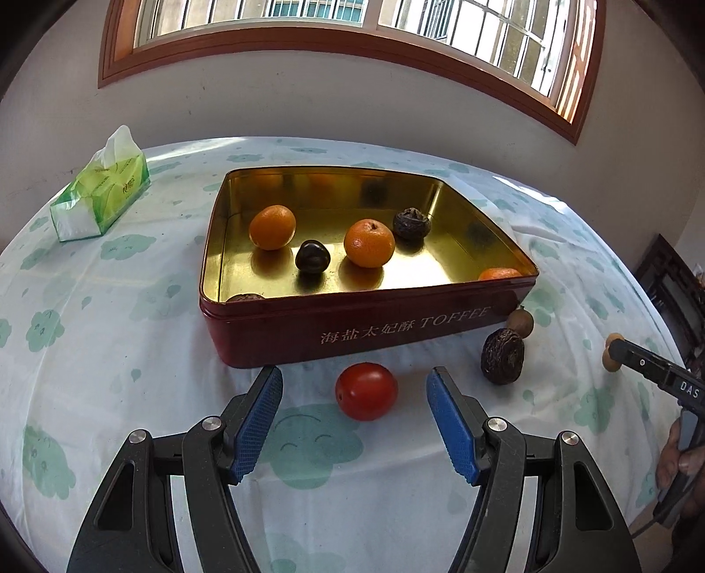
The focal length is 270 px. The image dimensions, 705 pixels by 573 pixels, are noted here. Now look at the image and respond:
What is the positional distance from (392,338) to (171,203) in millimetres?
289

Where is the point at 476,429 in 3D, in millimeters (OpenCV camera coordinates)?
(36, 38, 67)

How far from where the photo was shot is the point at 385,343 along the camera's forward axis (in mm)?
164

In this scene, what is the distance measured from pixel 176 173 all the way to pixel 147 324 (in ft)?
0.99

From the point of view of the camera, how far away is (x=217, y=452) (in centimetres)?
6.2

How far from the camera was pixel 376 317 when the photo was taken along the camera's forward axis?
0.14 m

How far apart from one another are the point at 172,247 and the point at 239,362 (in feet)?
0.47

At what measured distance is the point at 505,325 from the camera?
7.91 inches

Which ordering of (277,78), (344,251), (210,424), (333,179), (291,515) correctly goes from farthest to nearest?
(277,78) → (333,179) → (344,251) → (291,515) → (210,424)

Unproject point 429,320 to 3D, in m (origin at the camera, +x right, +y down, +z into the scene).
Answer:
(0.046, 0.013, 0.160)

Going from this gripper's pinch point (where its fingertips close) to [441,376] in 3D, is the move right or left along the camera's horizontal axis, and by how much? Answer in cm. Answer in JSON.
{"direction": "right", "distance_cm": 3.4}

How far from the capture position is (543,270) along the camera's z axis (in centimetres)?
27.5

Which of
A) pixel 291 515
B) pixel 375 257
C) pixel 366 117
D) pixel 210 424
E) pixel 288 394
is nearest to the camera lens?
pixel 210 424

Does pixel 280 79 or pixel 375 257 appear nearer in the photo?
pixel 375 257

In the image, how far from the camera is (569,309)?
0.23 metres

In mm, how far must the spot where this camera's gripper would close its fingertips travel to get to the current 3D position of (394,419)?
37

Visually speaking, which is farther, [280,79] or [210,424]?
[280,79]

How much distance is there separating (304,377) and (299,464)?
0.05 meters

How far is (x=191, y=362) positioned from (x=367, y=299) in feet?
0.35

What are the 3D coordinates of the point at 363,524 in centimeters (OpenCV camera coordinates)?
(0.4, 10.3, 9.3)

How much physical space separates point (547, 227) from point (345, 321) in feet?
1.63

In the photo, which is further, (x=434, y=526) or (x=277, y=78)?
(x=277, y=78)

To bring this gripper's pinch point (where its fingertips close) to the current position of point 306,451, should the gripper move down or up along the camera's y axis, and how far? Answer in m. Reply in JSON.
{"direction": "down", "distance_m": 0.039}

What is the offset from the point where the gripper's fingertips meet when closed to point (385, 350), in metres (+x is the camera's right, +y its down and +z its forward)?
(0.020, -0.003, 0.036)

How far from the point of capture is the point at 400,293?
0.13m

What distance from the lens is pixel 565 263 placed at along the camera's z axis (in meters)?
0.32

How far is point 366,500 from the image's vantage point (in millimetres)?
102
